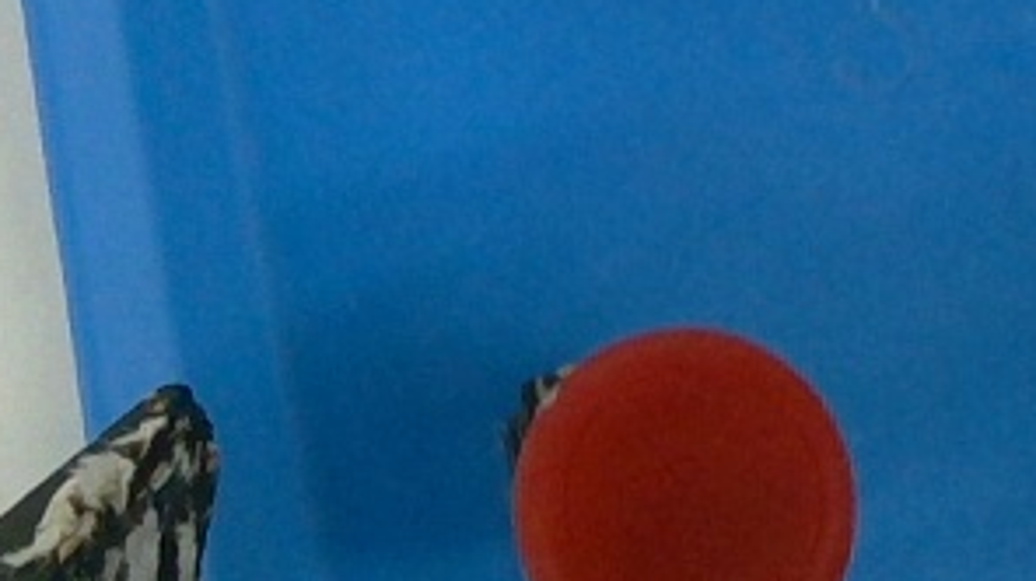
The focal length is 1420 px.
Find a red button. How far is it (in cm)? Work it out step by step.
Location: (680, 477)
Edge pixels: (516, 507), (852, 507)
Span in the image = 852 − 516 = 336 px
Real span ≈ 3.8 cm
Distance = focal length × real span ÷ span in the image = 1420 × 3.8 ÷ 336 = 16.1 cm
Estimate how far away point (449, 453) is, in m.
0.224
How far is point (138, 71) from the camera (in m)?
0.209
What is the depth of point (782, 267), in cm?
24.3
